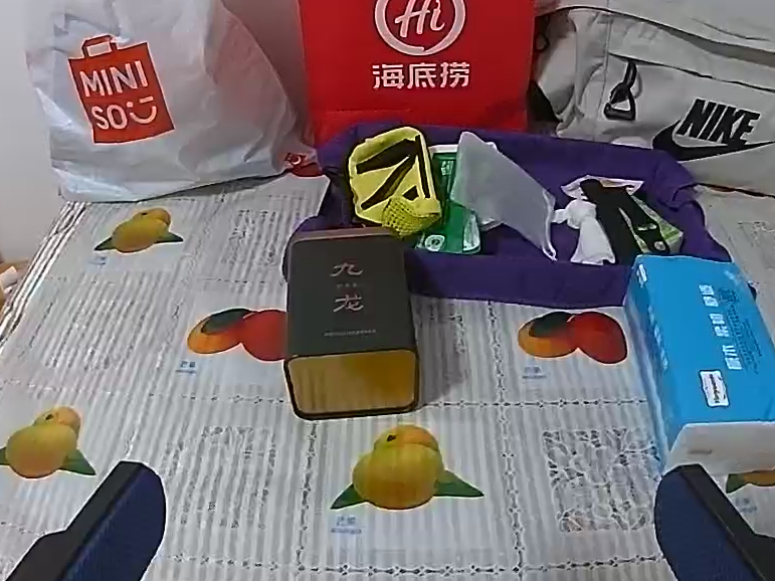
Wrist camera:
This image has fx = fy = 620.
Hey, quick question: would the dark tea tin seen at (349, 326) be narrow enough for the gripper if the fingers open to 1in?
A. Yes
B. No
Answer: B. No
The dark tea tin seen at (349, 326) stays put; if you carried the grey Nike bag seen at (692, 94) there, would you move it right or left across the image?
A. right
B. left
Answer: B. left
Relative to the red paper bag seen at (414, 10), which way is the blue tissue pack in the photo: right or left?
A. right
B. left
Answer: A. right
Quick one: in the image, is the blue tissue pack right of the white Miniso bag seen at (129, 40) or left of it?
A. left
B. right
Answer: B. right
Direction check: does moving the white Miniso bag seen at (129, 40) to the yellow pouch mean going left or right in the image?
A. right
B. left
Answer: A. right
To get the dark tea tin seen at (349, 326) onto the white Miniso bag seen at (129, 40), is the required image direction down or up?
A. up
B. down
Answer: A. up
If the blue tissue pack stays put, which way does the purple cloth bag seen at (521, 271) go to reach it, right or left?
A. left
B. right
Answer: B. right
